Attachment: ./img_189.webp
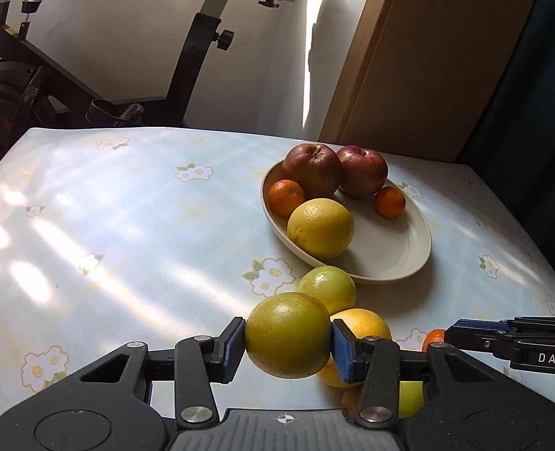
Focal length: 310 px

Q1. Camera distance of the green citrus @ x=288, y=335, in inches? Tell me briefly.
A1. Somewhere near 4.7 inches.

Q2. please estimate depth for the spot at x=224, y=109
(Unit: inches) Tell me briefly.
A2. Looks like 40.6 inches.

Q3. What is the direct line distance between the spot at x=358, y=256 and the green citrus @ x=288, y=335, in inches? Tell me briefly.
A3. ~7.7 inches

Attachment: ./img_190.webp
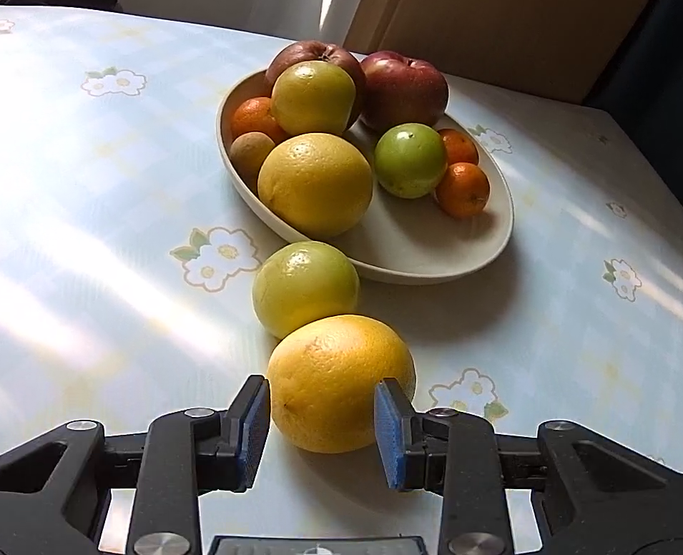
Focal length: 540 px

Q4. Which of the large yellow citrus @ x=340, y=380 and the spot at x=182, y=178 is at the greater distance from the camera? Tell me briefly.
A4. Looks like the spot at x=182, y=178.

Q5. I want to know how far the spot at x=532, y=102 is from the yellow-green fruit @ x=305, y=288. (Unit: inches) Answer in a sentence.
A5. My estimate is 17.2 inches.

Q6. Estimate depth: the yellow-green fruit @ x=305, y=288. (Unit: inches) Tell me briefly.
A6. 8.7 inches, roughly.

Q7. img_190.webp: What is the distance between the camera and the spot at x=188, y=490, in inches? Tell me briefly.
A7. 3.0 inches, roughly.

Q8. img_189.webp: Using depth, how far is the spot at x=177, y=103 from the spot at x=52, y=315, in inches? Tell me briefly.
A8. Around 25.3 inches.

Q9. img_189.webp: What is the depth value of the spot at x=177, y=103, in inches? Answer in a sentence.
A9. The spot at x=177, y=103 sits about 27.6 inches away.

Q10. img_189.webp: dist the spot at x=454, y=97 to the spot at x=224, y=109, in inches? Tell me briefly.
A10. ~30.7 inches

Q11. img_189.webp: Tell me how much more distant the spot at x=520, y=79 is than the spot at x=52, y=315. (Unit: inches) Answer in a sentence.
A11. Depth difference is 9.6 inches.

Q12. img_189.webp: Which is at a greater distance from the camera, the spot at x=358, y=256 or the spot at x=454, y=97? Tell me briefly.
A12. Probably the spot at x=454, y=97.

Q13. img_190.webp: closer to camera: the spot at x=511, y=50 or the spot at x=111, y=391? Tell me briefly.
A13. Should be the spot at x=111, y=391.

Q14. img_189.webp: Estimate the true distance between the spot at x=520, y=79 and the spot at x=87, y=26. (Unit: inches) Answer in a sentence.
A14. My estimate is 45.9 inches.

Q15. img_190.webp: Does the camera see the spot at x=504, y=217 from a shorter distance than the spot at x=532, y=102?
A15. Yes.

